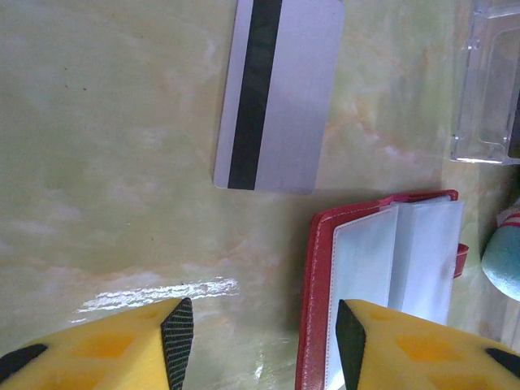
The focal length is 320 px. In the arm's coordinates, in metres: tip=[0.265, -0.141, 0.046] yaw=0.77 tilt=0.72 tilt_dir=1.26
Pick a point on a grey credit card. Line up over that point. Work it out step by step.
Grey credit card: at (286, 40)
Going straight down, the gripper lands at: (206, 257)
Error right in the picture ≈ 0.035 m
Error up in the picture ≈ 0.084 m
Picture right, in the arm's axes = (cos(yaw), sin(yaw)) = (cos(0.77), sin(0.77)) = (0.718, 0.696)
Picture up, in the arm's axes = (-sin(yaw), cos(yaw)) = (-0.696, 0.718)
Move = error right × picture right + error up × picture up = 0.035 × (0.718, 0.696) + 0.084 × (-0.696, 0.718) = (-0.033, 0.085) m
Target = tip + move = (0.265, -0.141) + (-0.033, 0.085) = (0.232, -0.056) m
Length of the move = √((-0.033)² + 0.085²) = 0.091 m
Lined up before the move (within 0.02 m)? 0.091 ≥ 0.02, so no
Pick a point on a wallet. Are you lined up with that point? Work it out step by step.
Wallet: at (391, 252)
Going straight down, the gripper lands at: (206, 257)
Error right in the picture ≈ 0.109 m
Error up in the picture ≈ -0.020 m
Picture right, in the arm's axes = (cos(yaw), sin(yaw)) = (cos(0.77), sin(0.77)) = (0.718, 0.696)
Picture up, in the arm's axes = (-sin(yaw), cos(yaw)) = (-0.696, 0.718)
Move = error right × picture right + error up × picture up = 0.109 × (0.718, 0.696) + (-0.020) × (-0.696, 0.718) = (0.092, 0.062) m
Target = tip + move = (0.265, -0.141) + (0.092, 0.062) = (0.357, -0.079) m
Length of the move = √(0.092² + 0.062²) = 0.111 m
Lined up (within 0.02 m)? 0.111 ≥ 0.02, so no
